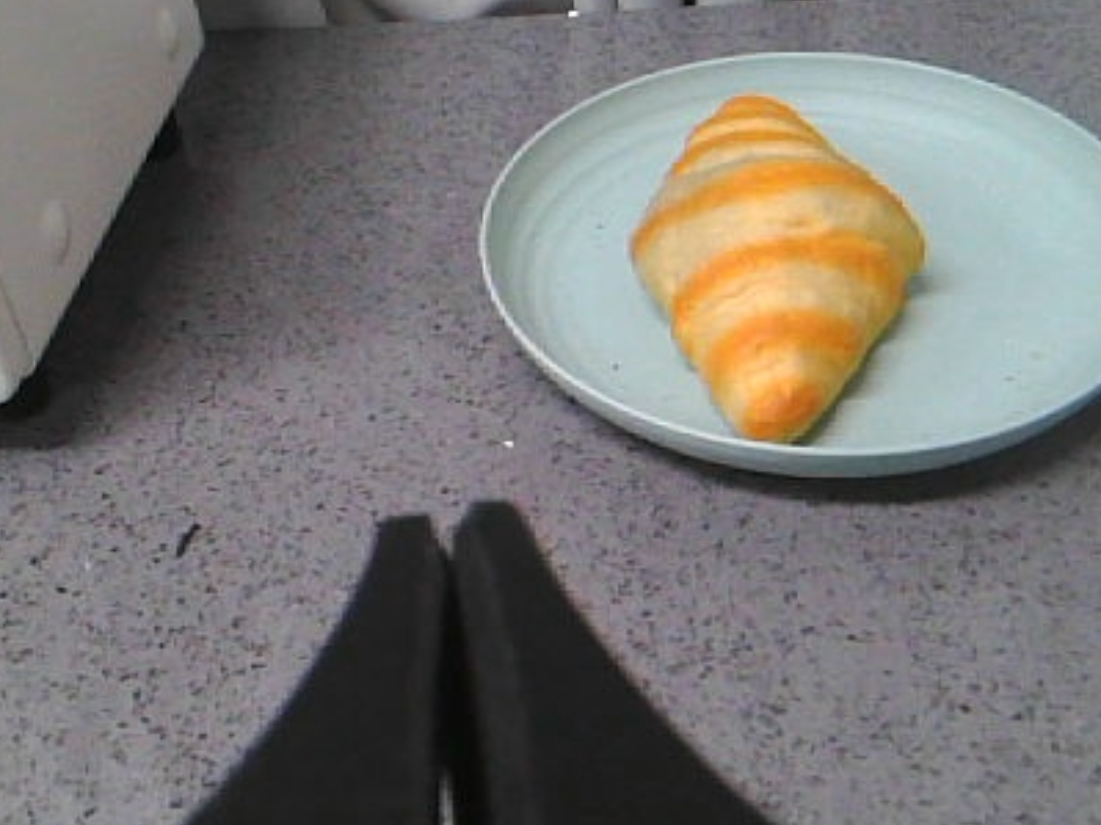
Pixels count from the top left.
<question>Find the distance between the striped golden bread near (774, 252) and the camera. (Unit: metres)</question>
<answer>0.376 m.</answer>
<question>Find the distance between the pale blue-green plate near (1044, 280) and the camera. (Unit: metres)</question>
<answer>0.409 m.</answer>
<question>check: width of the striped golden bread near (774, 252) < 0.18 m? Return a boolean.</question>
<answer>True</answer>
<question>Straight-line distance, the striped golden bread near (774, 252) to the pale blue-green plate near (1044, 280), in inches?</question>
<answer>3.7 in.</answer>
